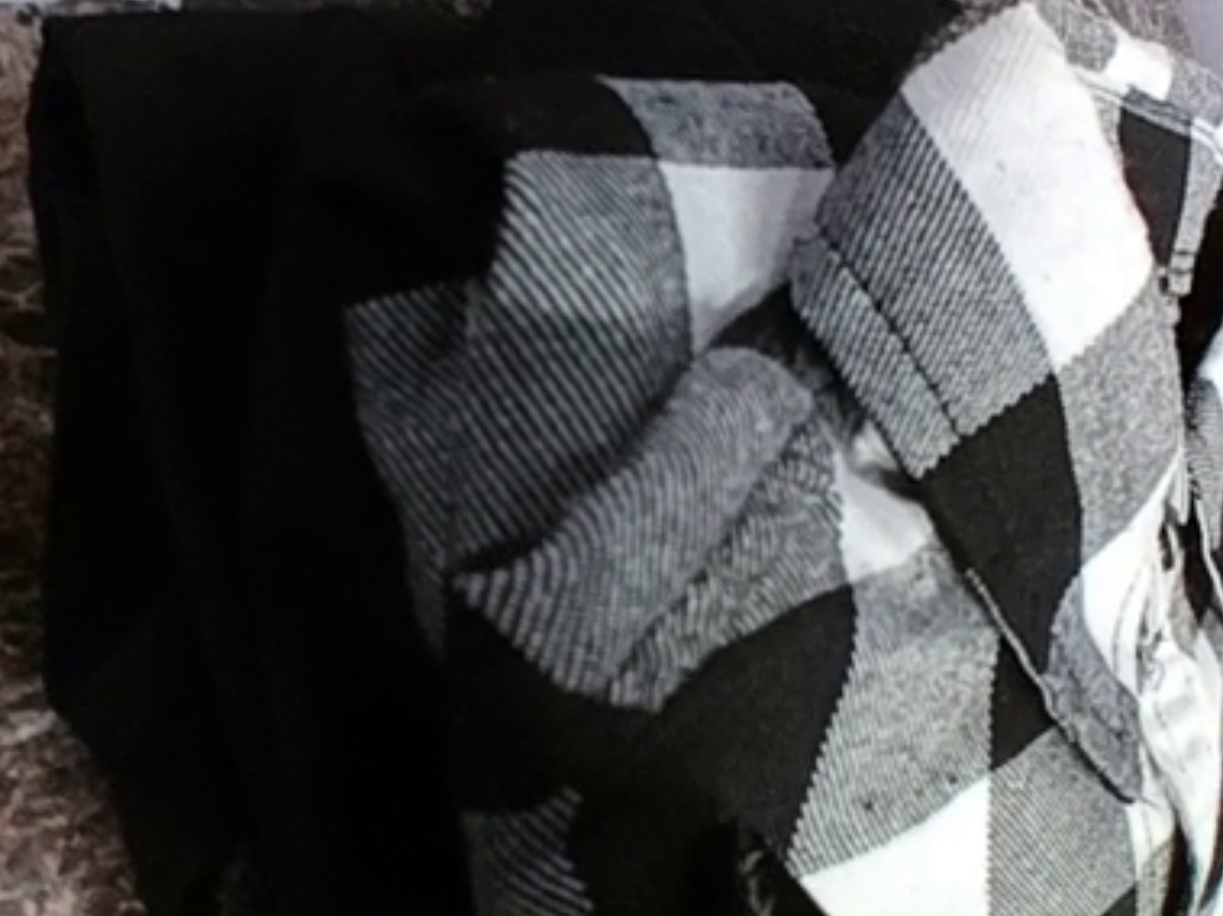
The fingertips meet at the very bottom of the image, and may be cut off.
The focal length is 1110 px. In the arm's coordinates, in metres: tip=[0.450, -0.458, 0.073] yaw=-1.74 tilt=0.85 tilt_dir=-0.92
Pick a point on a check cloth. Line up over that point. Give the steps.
Check cloth: at (830, 453)
Where the gripper would land: (489, 884)
Offset right in the picture ≈ 0.029 m
Offset up in the picture ≈ 0.039 m
Picture right, in the arm's axes = (cos(yaw), sin(yaw)) = (cos(-1.74), sin(-1.74)) = (-0.168, -0.986)
Picture up, in the arm's axes = (-sin(yaw), cos(yaw)) = (0.986, -0.168)
Move = offset right * picture right + offset up * picture up = 0.029 * (-0.168, -0.986) + 0.039 * (0.986, -0.168) = (0.034, -0.035) m
New position = tip + move = (0.450, -0.458) + (0.034, -0.035) = (0.484, -0.493) m
Distance to move = sqrt(0.034^2 + (-0.035)^2) = 0.049 m
Already lined up (within 0.02 m)? 0.049 >= 0.02, so no
